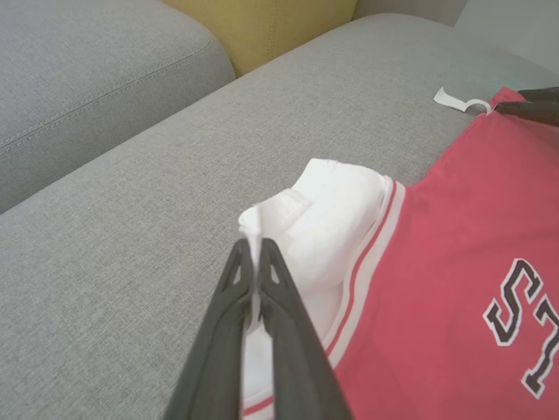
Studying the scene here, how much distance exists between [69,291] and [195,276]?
7.7 cm

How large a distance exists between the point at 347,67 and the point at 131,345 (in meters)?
0.364

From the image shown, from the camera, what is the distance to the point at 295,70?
0.351 m

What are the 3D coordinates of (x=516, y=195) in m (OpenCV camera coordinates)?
(0.187, -0.011, 0.236)

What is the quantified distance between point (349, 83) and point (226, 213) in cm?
22.5

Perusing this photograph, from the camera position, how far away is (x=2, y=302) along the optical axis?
0.149 meters

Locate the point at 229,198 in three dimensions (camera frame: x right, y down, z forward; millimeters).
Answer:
(-37, -9, 210)

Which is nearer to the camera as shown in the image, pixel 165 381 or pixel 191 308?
pixel 165 381

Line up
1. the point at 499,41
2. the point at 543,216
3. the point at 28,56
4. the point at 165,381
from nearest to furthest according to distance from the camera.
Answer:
the point at 165,381 → the point at 543,216 → the point at 28,56 → the point at 499,41

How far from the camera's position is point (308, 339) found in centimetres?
6.5

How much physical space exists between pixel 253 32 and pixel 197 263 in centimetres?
46.3

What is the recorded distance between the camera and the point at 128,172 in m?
0.226

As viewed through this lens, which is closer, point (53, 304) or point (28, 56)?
point (53, 304)

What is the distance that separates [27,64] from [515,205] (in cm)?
52.6

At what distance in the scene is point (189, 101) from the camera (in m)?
0.433

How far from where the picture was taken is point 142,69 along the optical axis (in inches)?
14.78

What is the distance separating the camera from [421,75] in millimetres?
360

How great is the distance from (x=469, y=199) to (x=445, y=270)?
72 mm

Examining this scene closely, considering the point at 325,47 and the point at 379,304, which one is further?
the point at 325,47

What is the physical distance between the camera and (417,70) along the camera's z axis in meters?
0.368

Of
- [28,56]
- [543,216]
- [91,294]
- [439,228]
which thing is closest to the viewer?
[91,294]

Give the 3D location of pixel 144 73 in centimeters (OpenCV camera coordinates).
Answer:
(-18.3, -18.6, 37.6)

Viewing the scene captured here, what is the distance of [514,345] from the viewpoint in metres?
0.170
